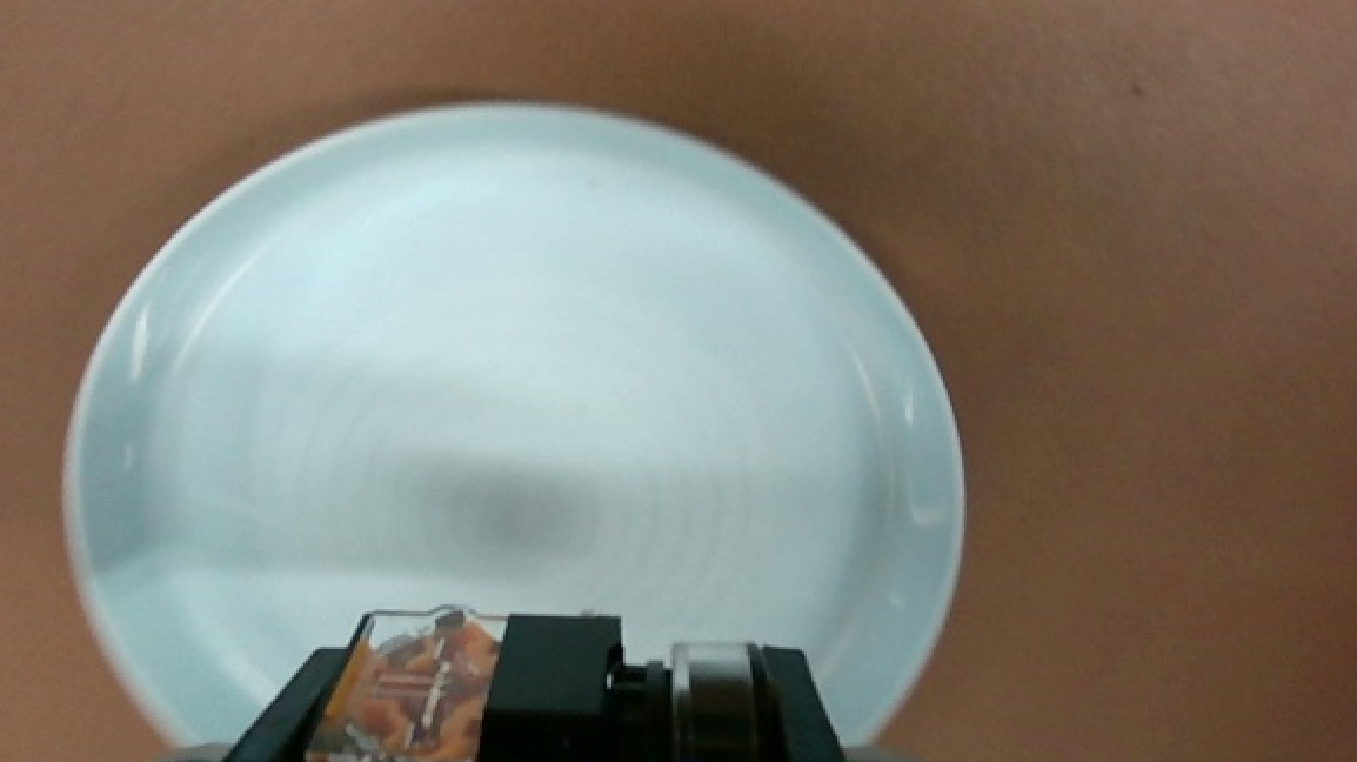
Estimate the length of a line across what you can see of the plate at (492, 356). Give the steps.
Actual size ~ 17.3 cm
Opposite edges: (71, 423), (953, 423)
Apparent size = 953 - 71 = 882 px
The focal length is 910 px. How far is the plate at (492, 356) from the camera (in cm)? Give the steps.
Depth = focal length * actual size / apparent size = 910 * 17.3 / 882 = 17.8 cm
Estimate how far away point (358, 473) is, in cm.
20.0
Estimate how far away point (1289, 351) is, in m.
0.201
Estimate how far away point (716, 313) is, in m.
0.186
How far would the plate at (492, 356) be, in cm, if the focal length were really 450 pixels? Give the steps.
Depth = focal length * actual size / apparent size = 450 * 17.3 / 882 = 8.8 cm
